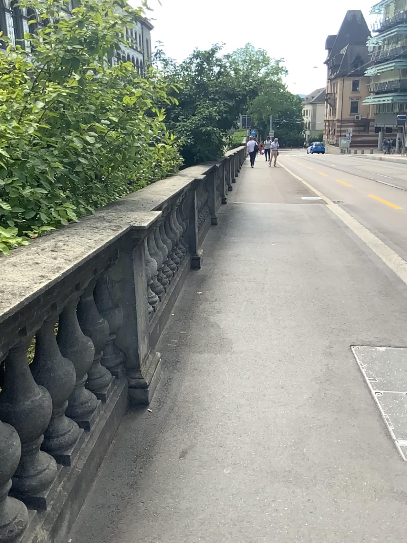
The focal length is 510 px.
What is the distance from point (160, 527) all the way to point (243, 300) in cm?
289

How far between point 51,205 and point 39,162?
11.0 inches

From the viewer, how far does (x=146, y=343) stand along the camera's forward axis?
316cm

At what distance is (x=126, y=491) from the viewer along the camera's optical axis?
2.20 metres

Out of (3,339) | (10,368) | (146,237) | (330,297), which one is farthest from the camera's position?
(330,297)

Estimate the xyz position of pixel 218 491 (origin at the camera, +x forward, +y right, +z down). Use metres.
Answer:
(2.21, 0.06, 0.94)

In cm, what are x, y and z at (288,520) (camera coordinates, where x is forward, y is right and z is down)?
(204, 34, 99)

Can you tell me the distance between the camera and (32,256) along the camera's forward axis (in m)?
1.80

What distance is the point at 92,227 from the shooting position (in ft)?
7.98

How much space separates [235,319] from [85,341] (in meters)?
2.12

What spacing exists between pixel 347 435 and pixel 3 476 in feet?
5.74

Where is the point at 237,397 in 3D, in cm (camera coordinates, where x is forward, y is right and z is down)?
(303, 20, 74)

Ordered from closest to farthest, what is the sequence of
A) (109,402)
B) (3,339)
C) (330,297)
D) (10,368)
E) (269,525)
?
(3,339), (10,368), (269,525), (109,402), (330,297)

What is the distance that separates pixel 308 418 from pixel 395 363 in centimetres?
102

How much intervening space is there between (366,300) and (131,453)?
9.45 ft

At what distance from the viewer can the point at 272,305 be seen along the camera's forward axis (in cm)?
459

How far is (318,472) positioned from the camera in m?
2.34

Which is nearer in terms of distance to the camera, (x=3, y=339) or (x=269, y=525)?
(x=3, y=339)

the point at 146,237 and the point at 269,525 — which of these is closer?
the point at 269,525

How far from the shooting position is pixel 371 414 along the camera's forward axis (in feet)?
9.36

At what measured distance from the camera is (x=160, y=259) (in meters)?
4.11

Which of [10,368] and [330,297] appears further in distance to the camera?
[330,297]

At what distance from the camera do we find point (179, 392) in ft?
10.2
